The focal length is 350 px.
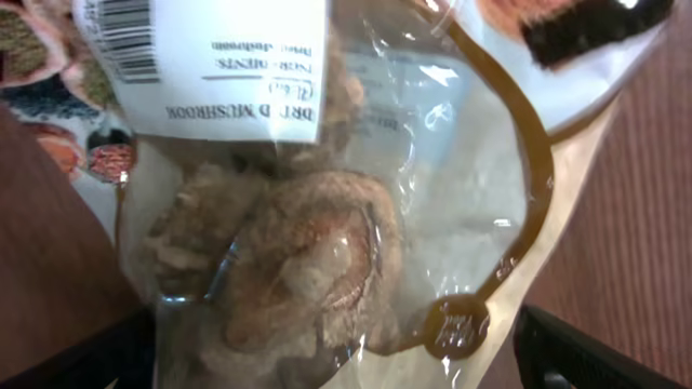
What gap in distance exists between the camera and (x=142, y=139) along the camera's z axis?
0.08 metres

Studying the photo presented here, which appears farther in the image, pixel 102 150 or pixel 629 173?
pixel 629 173

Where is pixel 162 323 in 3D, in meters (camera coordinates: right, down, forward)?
(-0.046, 0.033, 0.089)

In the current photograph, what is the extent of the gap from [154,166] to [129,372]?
4.7cm

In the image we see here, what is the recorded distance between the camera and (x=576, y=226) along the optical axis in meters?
0.11

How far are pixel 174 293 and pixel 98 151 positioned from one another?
0.125 ft

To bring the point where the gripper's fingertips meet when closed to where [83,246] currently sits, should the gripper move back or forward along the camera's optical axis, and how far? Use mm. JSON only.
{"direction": "forward", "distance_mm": 30}

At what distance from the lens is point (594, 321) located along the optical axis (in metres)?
0.12

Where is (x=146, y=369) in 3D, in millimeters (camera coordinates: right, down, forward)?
(-48, 43, 85)

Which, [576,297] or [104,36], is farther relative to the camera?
[576,297]

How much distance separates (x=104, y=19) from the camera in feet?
0.20

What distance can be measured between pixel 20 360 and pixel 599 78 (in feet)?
0.75

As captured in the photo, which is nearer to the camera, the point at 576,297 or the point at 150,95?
the point at 150,95

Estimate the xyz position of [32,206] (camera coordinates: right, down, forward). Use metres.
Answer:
(-0.108, 0.005, 0.121)

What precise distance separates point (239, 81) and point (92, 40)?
0.096ft

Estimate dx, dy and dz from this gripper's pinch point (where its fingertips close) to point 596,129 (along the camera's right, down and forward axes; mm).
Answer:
(77, -54, 10)

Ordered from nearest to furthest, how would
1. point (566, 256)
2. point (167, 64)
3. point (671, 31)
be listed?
point (167, 64) → point (671, 31) → point (566, 256)

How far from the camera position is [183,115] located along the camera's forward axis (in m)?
0.07

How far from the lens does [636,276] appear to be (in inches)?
4.68

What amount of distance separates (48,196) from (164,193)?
7.1 cm

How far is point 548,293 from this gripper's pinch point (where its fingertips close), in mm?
77

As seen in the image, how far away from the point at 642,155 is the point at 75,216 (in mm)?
188

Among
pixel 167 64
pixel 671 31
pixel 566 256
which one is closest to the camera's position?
pixel 167 64

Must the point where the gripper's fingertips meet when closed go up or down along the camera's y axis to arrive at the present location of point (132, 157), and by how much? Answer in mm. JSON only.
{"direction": "up", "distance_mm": 43}

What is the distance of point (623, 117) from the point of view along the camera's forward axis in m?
0.10

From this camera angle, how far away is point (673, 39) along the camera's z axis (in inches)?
3.85

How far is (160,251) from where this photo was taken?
3.29 inches
